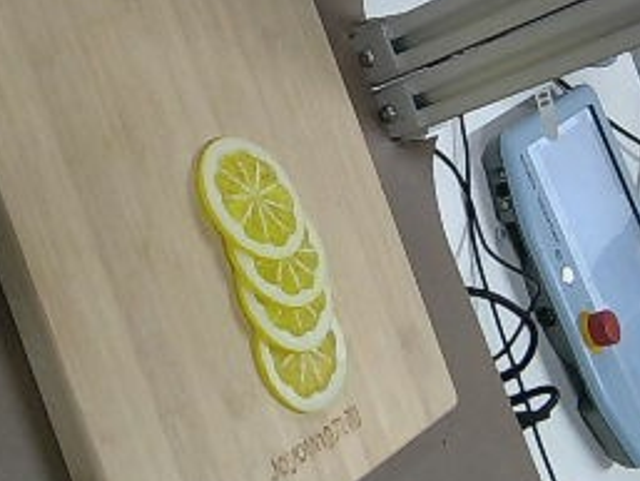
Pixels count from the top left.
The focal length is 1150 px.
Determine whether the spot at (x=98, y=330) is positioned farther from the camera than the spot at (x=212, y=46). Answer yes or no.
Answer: No.
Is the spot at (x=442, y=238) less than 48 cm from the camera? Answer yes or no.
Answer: No.
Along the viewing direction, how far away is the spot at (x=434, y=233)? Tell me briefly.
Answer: 64.7 cm from the camera.
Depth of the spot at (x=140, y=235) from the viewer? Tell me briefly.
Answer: Estimated at 45.1 cm.
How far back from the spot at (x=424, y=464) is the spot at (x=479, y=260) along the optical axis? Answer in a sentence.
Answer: The spot at (x=479, y=260) is 29.4 cm farther back.
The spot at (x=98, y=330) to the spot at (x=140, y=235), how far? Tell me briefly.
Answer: Close to 4.7 cm.
